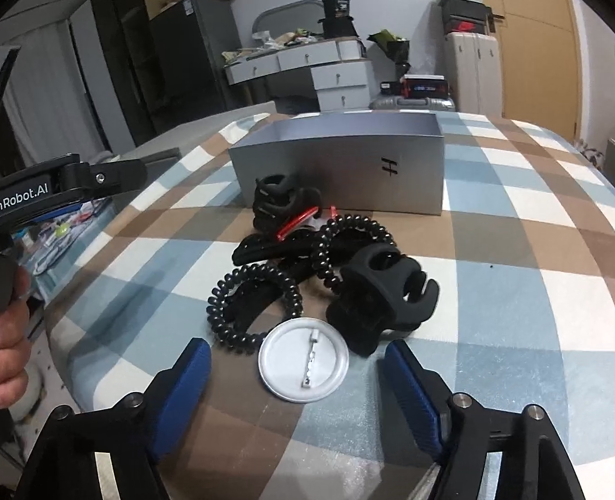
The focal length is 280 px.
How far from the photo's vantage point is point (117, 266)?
241 mm

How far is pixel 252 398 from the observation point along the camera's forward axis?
0.115 meters

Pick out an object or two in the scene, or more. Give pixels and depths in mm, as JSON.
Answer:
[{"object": "open grey box", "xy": [337, 171], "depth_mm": 213}, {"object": "white pin badge", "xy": [303, 361], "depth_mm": 121}]

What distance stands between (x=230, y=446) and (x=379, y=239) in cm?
13.6

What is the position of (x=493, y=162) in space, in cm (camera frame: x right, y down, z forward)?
(22.4, -10.8, 27.1)

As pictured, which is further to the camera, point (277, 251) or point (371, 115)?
point (371, 115)

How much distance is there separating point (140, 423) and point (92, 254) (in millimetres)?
322

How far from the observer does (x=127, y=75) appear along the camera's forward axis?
1.858 metres

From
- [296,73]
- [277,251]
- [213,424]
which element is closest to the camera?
[213,424]

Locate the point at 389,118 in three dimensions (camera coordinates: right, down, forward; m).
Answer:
(0.083, -0.135, 0.254)

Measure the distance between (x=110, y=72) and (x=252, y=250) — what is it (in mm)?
3120

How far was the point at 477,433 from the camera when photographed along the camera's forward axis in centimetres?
5.1

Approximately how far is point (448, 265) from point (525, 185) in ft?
0.563

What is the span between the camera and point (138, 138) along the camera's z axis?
7.597ft

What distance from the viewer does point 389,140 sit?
182 mm

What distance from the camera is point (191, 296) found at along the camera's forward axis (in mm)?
182

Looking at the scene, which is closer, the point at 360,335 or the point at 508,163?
the point at 360,335

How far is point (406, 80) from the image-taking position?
3.886 feet
